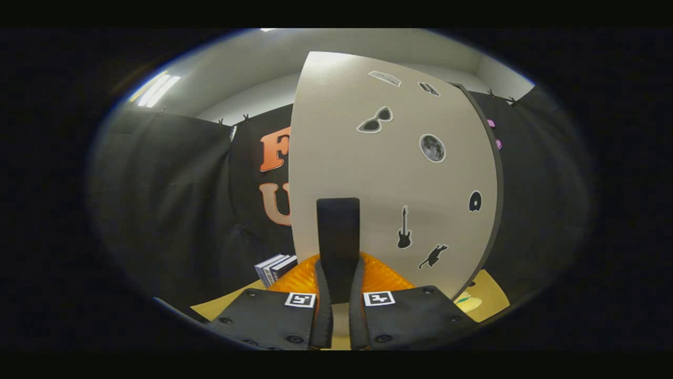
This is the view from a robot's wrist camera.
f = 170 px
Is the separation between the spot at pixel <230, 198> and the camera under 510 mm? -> Nope
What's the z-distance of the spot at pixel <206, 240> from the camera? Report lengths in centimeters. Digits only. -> 86.6
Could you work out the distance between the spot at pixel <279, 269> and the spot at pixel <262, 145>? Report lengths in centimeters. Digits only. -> 86.4
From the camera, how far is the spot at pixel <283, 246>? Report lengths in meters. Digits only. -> 0.952
